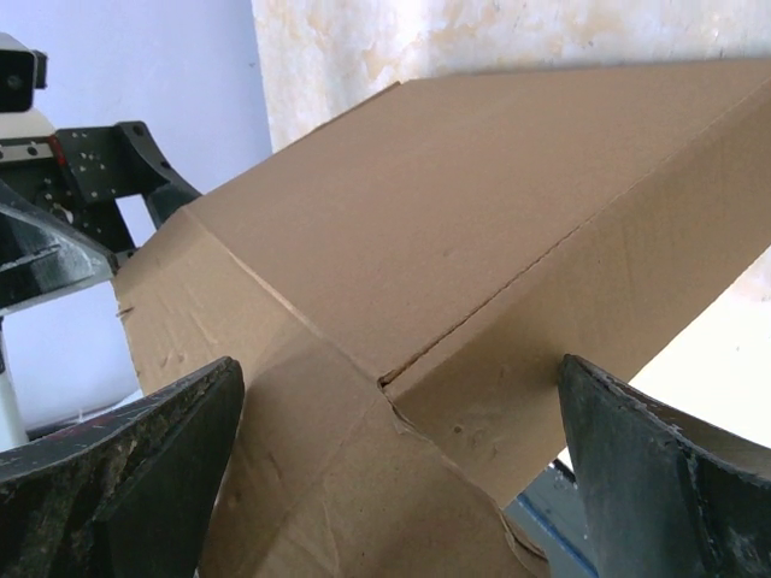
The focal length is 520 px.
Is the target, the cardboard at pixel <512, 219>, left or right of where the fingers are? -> right
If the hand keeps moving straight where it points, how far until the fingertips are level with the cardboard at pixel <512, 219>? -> 31 millimeters
